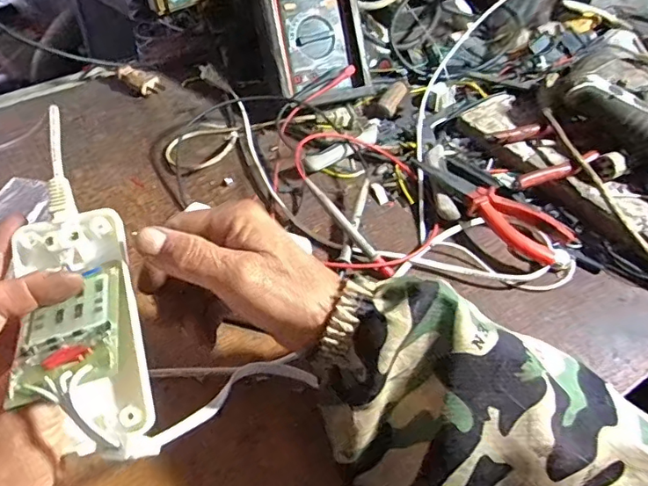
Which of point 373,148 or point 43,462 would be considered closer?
point 43,462

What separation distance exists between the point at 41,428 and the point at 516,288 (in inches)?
14.58

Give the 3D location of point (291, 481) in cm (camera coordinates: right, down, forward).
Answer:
(-2.1, 15.2, 33.6)

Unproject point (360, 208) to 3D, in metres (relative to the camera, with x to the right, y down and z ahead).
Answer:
(0.032, -0.031, 0.478)

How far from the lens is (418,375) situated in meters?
0.297

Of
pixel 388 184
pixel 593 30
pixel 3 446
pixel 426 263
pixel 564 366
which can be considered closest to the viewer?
pixel 3 446

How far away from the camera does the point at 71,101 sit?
0.602 m

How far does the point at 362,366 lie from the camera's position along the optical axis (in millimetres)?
286

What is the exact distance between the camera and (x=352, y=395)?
11.20 inches

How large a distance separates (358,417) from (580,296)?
270mm

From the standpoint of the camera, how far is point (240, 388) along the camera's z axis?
0.371 m

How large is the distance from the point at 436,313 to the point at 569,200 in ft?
0.948

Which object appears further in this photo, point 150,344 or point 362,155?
point 362,155

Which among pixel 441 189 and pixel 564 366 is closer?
pixel 564 366

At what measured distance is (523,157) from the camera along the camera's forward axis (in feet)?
1.781

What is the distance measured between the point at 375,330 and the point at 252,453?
0.136m

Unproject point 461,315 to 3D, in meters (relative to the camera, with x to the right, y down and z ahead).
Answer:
(0.075, 0.040, 0.295)

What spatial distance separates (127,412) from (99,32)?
1043 mm

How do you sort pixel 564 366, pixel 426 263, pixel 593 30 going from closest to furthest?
1. pixel 564 366
2. pixel 426 263
3. pixel 593 30

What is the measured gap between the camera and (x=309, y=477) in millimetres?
338

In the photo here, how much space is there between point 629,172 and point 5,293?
51.9 centimetres

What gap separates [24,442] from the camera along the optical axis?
0.223 metres

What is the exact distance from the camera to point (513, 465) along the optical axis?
0.290 meters
